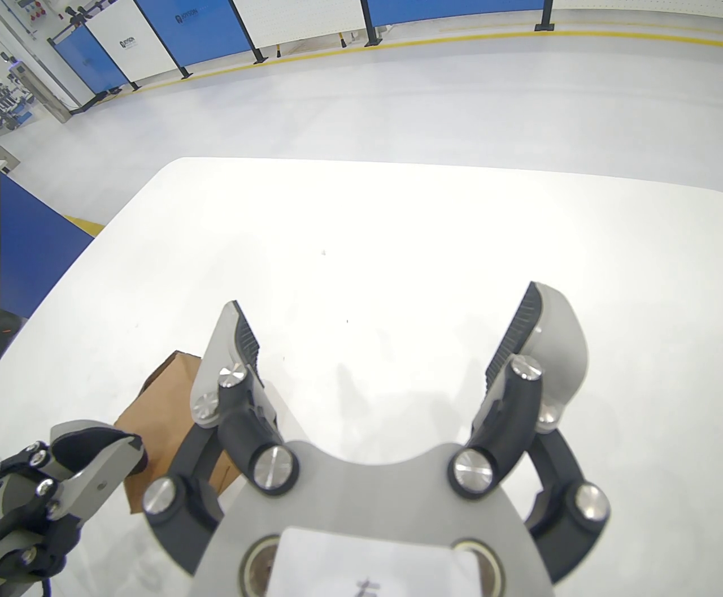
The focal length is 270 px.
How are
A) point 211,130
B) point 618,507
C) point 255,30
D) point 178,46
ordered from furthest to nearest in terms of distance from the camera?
point 178,46
point 255,30
point 211,130
point 618,507

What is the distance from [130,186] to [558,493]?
3.110 m

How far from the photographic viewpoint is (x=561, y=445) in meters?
0.075

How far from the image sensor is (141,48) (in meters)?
3.325

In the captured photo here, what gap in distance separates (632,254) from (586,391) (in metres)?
0.155

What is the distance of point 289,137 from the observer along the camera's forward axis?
1.994 meters

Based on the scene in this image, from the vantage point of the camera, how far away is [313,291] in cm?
32.3

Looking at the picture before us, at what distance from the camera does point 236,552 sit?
4.6 cm

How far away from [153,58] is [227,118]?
2.560 metres

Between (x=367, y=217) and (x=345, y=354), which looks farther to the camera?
(x=367, y=217)

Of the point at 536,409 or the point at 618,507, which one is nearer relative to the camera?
the point at 536,409

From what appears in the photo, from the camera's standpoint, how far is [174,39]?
10.531ft

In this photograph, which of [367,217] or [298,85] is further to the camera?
[298,85]

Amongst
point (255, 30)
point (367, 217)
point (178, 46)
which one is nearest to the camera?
point (367, 217)

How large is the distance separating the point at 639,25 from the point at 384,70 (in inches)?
75.48

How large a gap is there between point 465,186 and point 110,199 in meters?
3.001

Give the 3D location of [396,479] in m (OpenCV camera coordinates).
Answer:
(0.005, 0.040, 0.055)

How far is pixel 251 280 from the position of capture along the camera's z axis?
0.353 metres

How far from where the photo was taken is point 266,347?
0.974ft

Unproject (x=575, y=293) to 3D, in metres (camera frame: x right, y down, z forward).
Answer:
(0.196, 0.006, 0.259)

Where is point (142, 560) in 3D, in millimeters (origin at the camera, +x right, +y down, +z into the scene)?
(-210, 247, 209)

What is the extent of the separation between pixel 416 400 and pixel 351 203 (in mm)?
276

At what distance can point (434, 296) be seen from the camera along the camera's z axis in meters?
0.288
